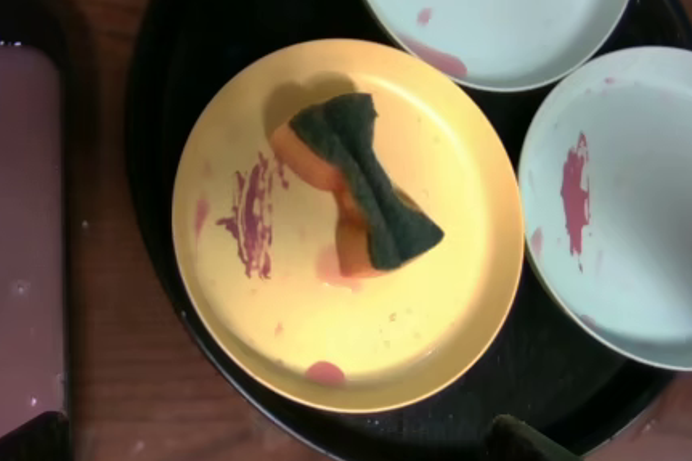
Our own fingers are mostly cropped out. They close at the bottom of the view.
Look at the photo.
- fingertip-to-sponge @ (363, 180) lateral offset (cm; count right as positive): 4.0
- fingertip-to-smeared yellow plate @ (403, 322) lateral offset (cm; count right as positive): 6.6
- the smeared yellow plate @ (403, 322) forward distance from tips along the approach axis (cm): 15.9
